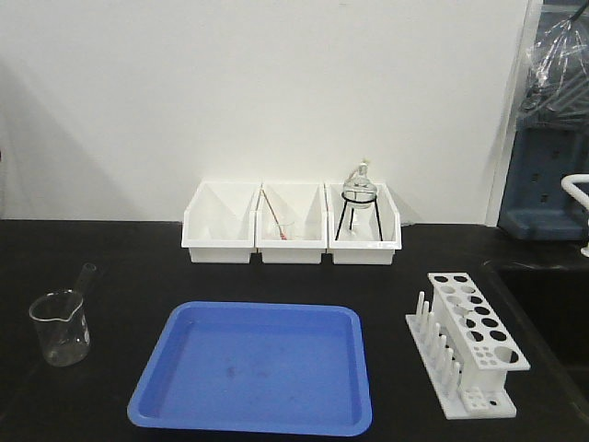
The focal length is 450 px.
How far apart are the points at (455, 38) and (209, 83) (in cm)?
56.9
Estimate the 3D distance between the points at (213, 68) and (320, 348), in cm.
67.9
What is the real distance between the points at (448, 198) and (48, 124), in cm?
101.8
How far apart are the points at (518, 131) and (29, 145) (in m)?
1.18
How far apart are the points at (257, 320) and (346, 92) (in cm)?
57.3
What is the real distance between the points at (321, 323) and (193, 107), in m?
0.60
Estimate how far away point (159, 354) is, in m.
0.71
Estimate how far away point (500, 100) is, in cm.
106.8
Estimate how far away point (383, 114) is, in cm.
108.2
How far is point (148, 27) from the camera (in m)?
1.02
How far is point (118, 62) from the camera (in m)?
1.05
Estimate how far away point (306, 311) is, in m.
0.82
